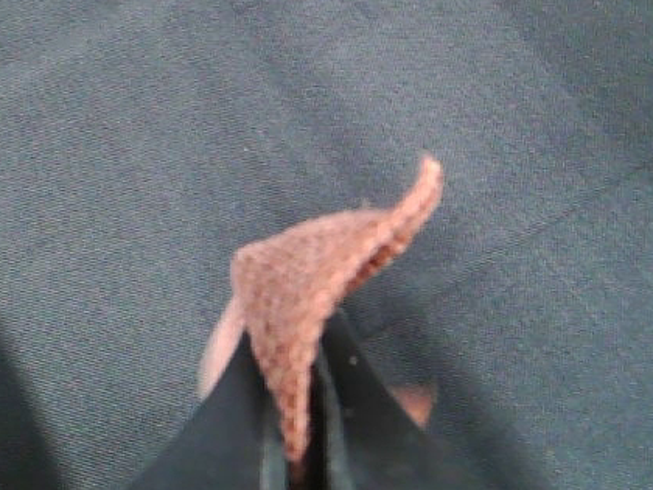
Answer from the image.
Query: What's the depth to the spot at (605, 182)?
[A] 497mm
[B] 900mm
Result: [A]
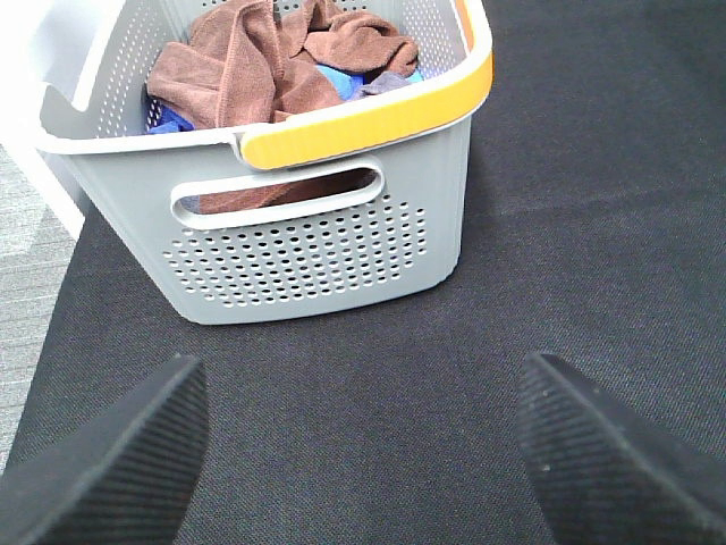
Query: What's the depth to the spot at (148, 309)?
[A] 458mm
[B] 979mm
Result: [A]
